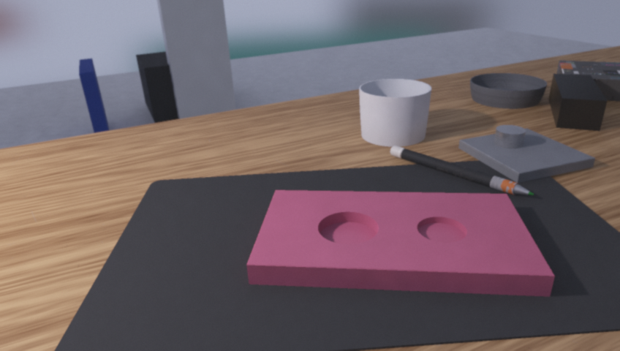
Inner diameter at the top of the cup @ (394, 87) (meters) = 0.067 m
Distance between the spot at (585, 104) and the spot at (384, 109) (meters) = 0.203 m
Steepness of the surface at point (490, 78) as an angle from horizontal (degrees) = 82 deg
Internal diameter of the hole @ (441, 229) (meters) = 0.029 m
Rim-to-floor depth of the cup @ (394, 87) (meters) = 0.044 m
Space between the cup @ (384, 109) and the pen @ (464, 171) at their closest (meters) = 0.020 m
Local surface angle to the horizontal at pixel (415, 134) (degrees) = 86 deg
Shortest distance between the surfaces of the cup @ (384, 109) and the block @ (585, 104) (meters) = 0.133 m
